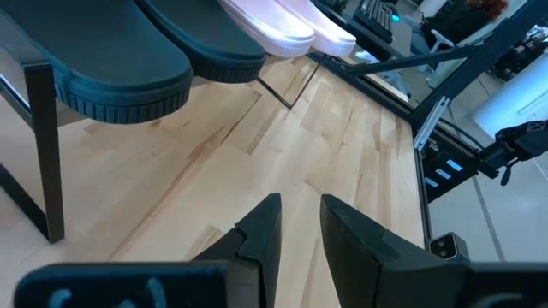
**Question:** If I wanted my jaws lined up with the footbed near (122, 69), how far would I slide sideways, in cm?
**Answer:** left: 8.5 cm

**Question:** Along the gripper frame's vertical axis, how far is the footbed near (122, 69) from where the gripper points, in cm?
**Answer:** up: 5.0 cm

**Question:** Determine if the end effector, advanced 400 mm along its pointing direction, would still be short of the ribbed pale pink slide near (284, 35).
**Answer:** no

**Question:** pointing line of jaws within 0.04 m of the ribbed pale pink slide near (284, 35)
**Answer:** no

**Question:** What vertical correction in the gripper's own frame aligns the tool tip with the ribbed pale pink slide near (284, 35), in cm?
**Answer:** up: 7.3 cm

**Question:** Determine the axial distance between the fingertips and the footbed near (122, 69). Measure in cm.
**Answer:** 4.4 cm

